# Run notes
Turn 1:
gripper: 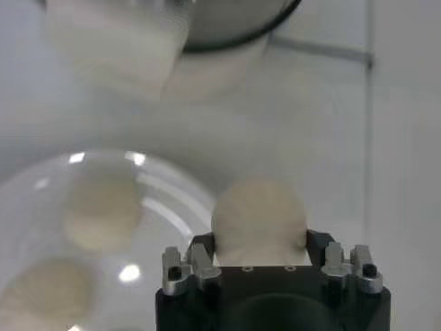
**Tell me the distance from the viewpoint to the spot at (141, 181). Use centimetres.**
About 35.5 centimeters

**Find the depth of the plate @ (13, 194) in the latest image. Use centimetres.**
About 32.2 centimeters

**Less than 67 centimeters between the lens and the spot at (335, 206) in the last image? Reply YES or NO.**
YES

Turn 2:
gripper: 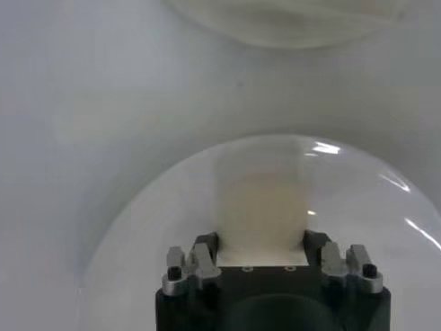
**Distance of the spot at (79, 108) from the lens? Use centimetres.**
About 25.1 centimeters

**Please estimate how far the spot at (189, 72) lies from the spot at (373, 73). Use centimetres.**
About 15.5 centimeters

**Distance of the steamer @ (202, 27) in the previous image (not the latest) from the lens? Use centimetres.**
About 24.8 centimeters

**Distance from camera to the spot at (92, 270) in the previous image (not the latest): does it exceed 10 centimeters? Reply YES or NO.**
YES

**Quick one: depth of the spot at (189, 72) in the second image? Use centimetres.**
About 24.8 centimeters

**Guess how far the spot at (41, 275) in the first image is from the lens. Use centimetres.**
About 33.2 centimeters

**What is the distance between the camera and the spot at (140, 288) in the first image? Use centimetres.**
About 34.8 centimeters

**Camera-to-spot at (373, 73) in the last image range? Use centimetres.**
About 24.2 centimeters

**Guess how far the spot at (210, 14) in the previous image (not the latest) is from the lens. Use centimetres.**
About 25.3 centimeters

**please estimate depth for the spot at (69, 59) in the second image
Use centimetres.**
About 25.3 centimeters

